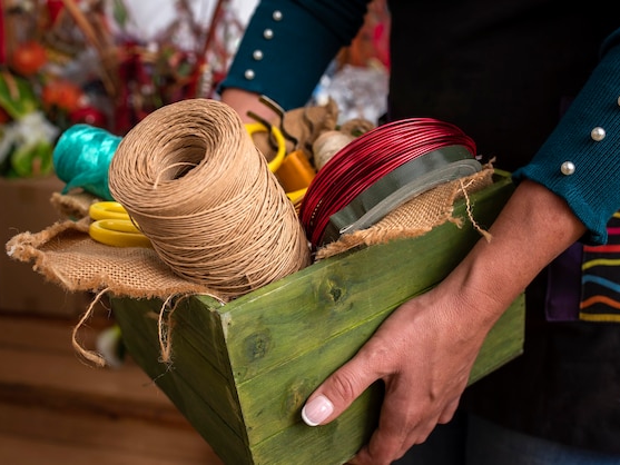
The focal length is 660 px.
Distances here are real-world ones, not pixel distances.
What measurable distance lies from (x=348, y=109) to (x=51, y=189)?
0.95 metres

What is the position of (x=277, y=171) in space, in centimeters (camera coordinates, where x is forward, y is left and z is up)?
(77, 4, 7)

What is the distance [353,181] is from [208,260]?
0.16 meters

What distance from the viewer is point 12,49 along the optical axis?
216cm

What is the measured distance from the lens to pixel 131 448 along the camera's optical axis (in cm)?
181

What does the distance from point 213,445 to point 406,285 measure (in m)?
0.27

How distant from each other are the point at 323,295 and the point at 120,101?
5.30 feet

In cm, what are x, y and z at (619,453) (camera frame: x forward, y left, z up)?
(75, -35, -25)

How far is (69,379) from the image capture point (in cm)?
197

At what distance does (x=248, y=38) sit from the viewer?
3.04ft

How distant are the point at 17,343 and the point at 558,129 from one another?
1.99 meters

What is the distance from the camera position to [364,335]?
0.64m

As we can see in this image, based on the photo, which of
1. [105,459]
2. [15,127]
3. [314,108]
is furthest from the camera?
[15,127]

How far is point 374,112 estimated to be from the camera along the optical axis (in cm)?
190

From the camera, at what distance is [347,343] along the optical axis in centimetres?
63

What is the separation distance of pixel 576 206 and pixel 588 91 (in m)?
0.11

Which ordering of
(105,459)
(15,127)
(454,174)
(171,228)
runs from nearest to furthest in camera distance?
(171,228), (454,174), (105,459), (15,127)

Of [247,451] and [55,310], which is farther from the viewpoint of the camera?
[55,310]

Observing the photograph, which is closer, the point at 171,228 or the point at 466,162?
the point at 171,228

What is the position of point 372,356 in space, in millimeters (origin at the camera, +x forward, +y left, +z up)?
(611, -58, -115)

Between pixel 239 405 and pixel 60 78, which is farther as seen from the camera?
pixel 60 78

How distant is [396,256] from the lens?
2.10 feet

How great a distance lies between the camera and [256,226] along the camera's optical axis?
567 millimetres
